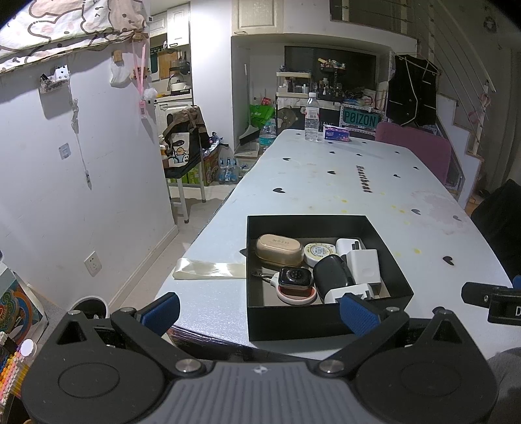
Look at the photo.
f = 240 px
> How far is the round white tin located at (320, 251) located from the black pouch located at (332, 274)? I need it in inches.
2.6 inches
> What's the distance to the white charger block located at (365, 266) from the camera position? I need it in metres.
0.320 metres
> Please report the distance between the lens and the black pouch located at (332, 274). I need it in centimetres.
31.5 centimetres
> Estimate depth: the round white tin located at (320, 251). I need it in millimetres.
375 millimetres
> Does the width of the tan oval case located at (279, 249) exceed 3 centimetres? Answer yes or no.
yes
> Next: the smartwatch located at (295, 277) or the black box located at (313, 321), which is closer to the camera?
the black box
